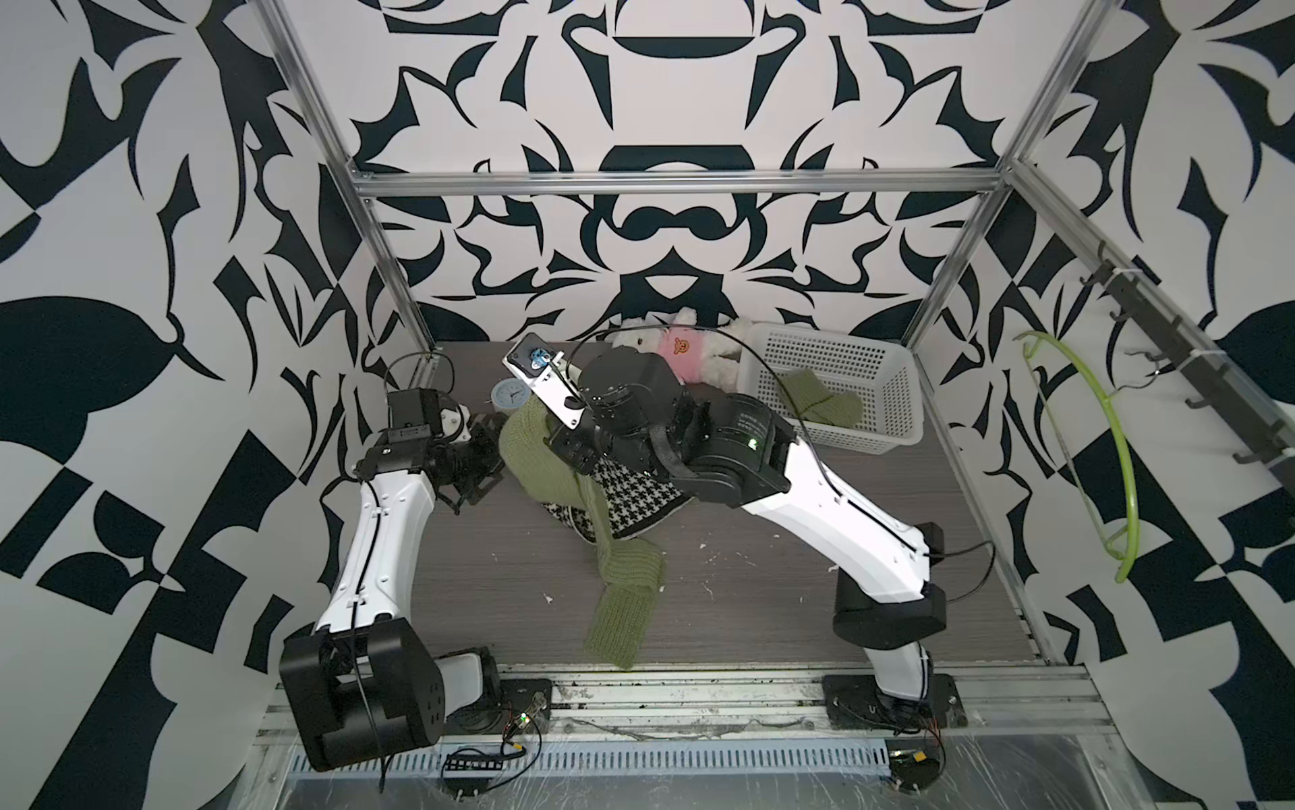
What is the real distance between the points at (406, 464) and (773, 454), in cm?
39.2
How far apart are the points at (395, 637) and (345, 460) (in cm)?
66.8
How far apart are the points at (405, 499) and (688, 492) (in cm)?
31.0
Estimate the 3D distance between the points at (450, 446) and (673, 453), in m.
0.403
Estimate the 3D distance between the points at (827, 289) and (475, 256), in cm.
78.8
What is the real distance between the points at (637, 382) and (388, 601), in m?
0.285
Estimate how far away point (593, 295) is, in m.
1.156
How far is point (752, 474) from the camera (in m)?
0.379
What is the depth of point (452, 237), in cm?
104.1
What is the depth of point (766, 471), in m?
0.392
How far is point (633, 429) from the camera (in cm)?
40.1
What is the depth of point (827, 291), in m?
1.179
